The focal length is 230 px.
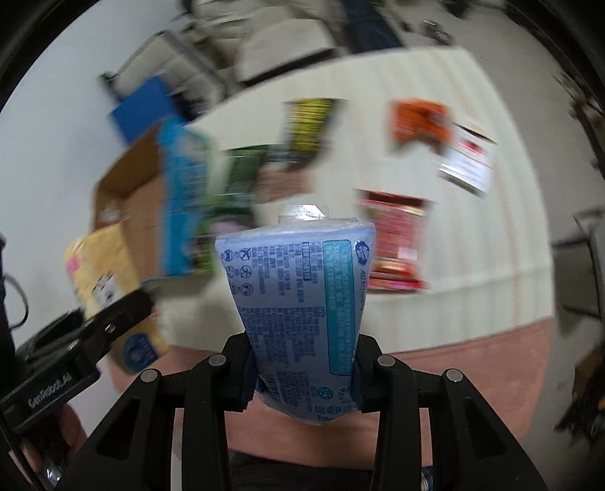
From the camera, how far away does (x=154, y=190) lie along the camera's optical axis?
0.388 meters

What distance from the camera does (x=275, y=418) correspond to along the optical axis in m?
0.279

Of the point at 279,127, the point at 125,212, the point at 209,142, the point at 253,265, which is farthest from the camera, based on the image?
the point at 125,212

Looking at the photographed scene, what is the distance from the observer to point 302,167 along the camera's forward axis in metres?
0.282

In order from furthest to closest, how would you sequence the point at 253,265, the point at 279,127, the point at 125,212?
the point at 125,212 > the point at 279,127 > the point at 253,265

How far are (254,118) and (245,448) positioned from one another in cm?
54.7

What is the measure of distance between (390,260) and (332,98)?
23.4 cm

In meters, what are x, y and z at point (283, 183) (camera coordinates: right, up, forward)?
(-0.023, 0.092, 0.291)

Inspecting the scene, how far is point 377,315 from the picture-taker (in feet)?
0.797

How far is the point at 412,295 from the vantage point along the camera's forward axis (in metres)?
0.231

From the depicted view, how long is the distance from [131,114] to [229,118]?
0.805 meters

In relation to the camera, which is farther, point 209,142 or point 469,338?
point 209,142

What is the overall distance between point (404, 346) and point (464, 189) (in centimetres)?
19.4

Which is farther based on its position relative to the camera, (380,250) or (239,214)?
(239,214)

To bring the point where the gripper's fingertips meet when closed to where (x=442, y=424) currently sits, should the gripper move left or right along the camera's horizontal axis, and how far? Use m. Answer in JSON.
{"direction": "right", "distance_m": 0.042}

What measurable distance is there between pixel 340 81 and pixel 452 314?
1.125 ft

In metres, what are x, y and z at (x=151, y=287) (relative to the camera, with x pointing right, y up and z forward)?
(-0.296, -0.063, 0.388)

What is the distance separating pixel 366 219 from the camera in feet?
0.828

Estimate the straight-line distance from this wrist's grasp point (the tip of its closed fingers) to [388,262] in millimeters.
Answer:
149

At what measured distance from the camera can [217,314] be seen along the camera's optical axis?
0.320 metres

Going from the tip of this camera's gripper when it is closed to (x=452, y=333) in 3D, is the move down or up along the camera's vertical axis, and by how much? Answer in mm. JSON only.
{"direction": "down", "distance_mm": 51}

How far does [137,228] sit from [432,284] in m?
0.533

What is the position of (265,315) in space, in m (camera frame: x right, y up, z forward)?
(-0.012, -0.021, 0.078)

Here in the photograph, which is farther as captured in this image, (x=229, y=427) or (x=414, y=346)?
(x=229, y=427)

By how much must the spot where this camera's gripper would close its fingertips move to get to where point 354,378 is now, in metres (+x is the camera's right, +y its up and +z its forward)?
(0.019, -0.011, -0.050)

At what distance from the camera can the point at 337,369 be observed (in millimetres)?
81

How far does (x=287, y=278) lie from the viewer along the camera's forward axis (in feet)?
0.241
